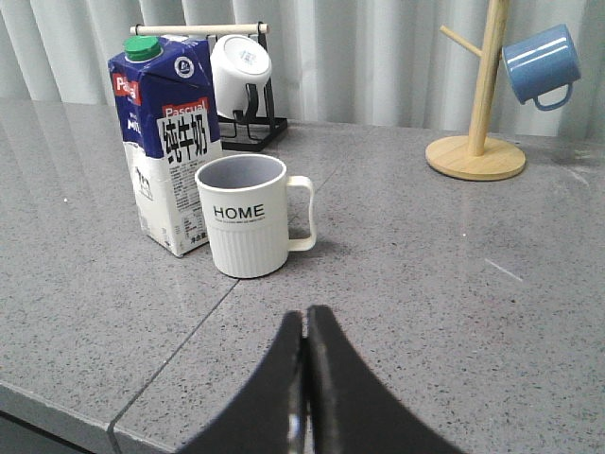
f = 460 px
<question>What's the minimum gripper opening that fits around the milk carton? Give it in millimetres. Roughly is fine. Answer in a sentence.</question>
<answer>A grasp on the milk carton requires a jaw opening of about 92 mm.</answer>
